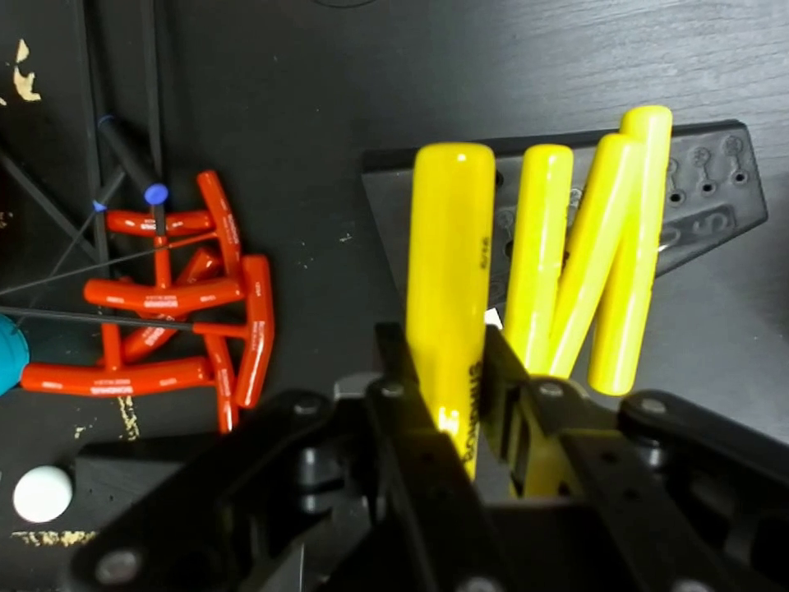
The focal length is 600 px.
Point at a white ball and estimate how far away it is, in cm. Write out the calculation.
Location: (44, 486)
Endpoints: (42, 466), (42, 522)
Apparent size = 522 - 466 = 56 px
Actual size ≈ 4.0 cm
Depth = focal length * actual size / apparent size = 600 * 4.0 / 56 = 42.9 cm
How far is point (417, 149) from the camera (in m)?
0.352
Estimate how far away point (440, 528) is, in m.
0.080
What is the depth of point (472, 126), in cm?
34.6
